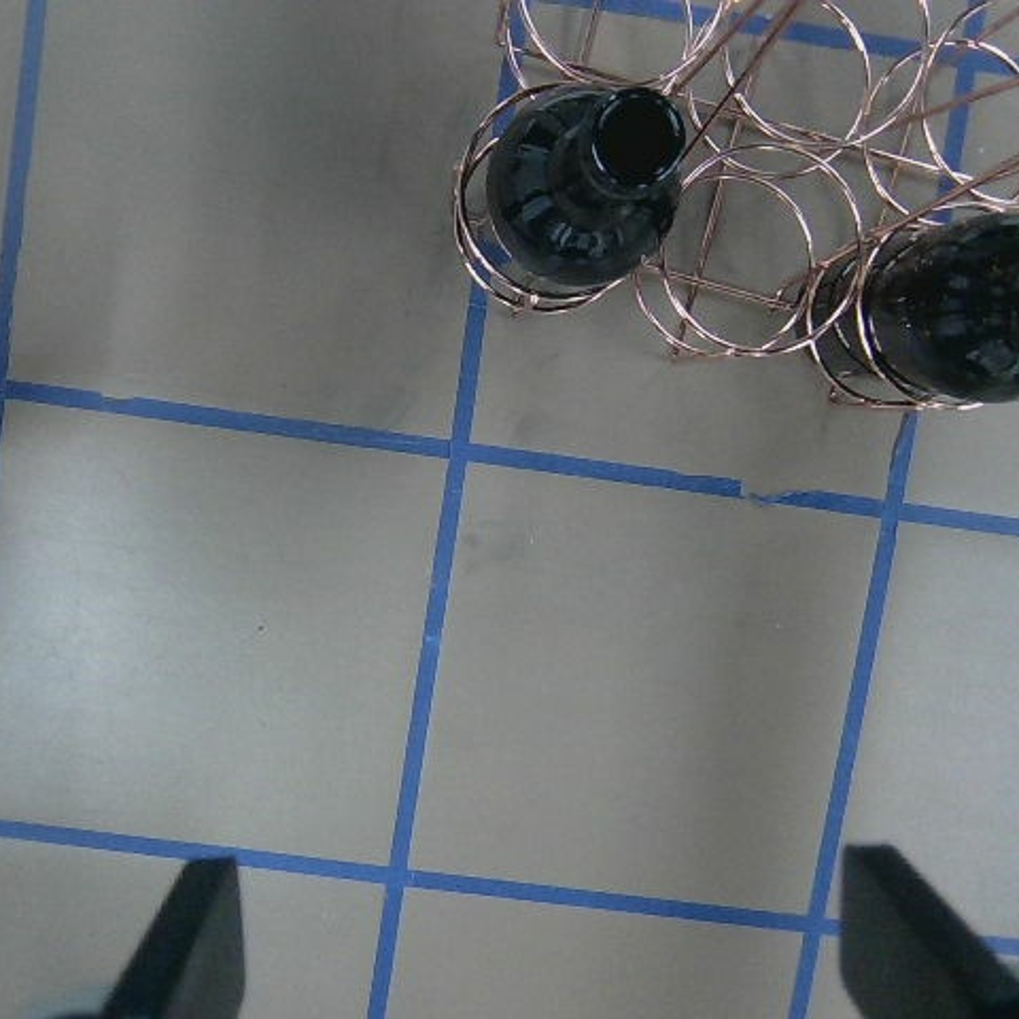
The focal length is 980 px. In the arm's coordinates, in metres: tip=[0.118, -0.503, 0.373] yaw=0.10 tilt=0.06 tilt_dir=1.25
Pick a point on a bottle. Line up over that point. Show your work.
Bottle: pixel (586, 170)
Where the gripper would land: (469, 589)
Error right in the picture ≈ 0.027 m
Error up in the picture ≈ 0.148 m
Picture right, in the arm's axes = (cos(yaw), sin(yaw)) = (cos(0.10), sin(0.10)) = (0.995, 0.100)
Picture up, in the arm's axes = (-sin(yaw), cos(yaw)) = (-0.100, 0.995)
Move = error right × picture right + error up × picture up = 0.027 × (0.995, 0.100) + 0.148 × (-0.100, 0.995) = (0.012, 0.150) m
Target = tip + move = (0.118, -0.503) + (0.012, 0.150) = (0.130, -0.353) m
Length of the move = √(0.012² + 0.150²) = 0.150 m
Lined up already (within 0.02 m)? 0.150 ≥ 0.02, so no
